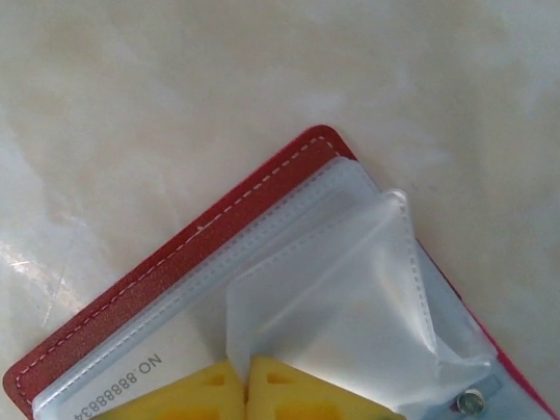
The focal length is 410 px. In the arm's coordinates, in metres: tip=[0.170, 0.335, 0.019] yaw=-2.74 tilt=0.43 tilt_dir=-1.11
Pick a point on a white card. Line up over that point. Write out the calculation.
White card: at (142, 366)
Going straight down, the gripper lands at: (245, 360)
Offset right in the picture ≈ -0.026 m
Offset up in the picture ≈ 0.000 m
Picture right, in the arm's axes = (cos(yaw), sin(yaw)) = (cos(-2.74), sin(-2.74)) = (-0.920, -0.391)
Picture up, in the arm's axes = (-sin(yaw), cos(yaw)) = (0.391, -0.920)
Move = offset right × picture right + offset up × picture up = -0.026 × (-0.920, -0.391) + 0.000 × (0.391, -0.920) = (0.024, 0.010) m
Goal = tip + move = (0.170, 0.335) + (0.024, 0.010) = (0.194, 0.345) m
Distance to move = √(0.024² + 0.010²) = 0.026 m
Lined up already (within 0.02 m)? 0.026 ≥ 0.02, so no
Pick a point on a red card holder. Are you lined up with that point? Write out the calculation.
Red card holder: at (117, 298)
Going straight down, the gripper lands at: (245, 360)
Offset right in the picture ≈ -0.032 m
Offset up in the picture ≈ 0.017 m
Picture right, in the arm's axes = (cos(yaw), sin(yaw)) = (cos(-2.74), sin(-2.74)) = (-0.920, -0.391)
Picture up, in the arm's axes = (-sin(yaw), cos(yaw)) = (0.391, -0.920)
Move = offset right × picture right + offset up × picture up = -0.032 × (-0.920, -0.391) + 0.017 × (0.391, -0.920) = (0.036, -0.003) m
Goal = tip + move = (0.170, 0.335) + (0.036, -0.003) = (0.206, 0.332) m
Distance to move = √(0.036² + (-0.003)²) = 0.036 m
Lined up (within 0.02 m)? 0.036 ≥ 0.02, so no
